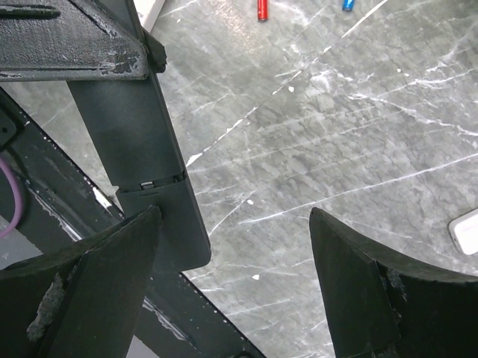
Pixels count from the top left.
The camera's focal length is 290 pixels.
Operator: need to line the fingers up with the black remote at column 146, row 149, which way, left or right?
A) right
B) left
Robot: B) left
